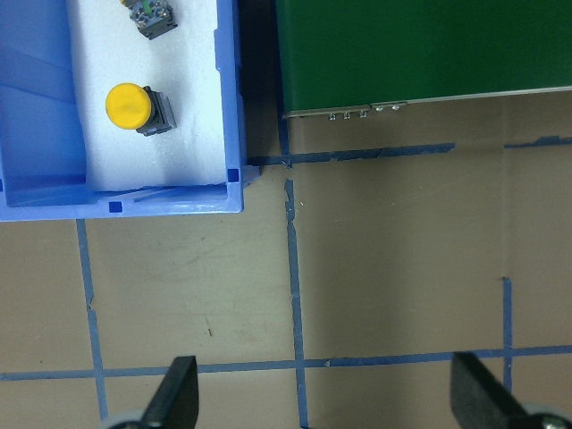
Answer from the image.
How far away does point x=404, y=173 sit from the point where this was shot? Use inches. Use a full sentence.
Seen from the camera, point x=404, y=173 lies at a depth of 18 in.
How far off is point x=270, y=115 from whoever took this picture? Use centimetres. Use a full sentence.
Point x=270, y=115 sits 45 cm from the camera.
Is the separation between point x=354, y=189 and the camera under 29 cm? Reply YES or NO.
NO.
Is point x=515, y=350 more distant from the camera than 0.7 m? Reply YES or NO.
NO.
